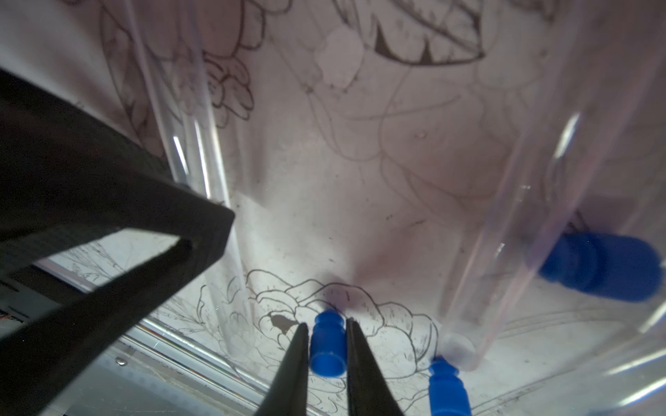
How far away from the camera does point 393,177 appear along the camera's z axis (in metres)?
0.068

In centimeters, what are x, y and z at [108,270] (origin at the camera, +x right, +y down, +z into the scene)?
(-12.4, 3.6, 13.3)

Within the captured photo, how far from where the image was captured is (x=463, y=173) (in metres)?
0.063

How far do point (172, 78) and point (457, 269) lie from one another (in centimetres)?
10.6

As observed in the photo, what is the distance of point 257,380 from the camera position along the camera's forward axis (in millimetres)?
167

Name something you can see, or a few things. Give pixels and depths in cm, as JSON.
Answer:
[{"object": "stopper", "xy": [326, 343], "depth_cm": 8.9}, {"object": "test tube", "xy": [187, 144], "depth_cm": 7.8}]

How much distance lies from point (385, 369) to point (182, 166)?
13.0cm

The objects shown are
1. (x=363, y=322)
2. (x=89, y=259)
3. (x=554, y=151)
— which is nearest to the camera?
(x=554, y=151)

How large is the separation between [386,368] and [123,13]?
0.164 meters

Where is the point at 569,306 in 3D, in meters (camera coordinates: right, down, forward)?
(0.081, 0.032, 0.078)

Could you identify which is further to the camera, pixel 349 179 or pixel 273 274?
pixel 273 274

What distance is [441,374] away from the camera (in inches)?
3.96

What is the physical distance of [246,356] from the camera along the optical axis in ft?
0.493

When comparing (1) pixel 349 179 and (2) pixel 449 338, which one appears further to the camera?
(2) pixel 449 338

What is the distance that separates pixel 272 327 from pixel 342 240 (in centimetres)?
7.3

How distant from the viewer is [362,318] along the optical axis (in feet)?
0.343

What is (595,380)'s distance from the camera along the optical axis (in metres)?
0.093

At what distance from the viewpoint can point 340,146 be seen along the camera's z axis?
67mm
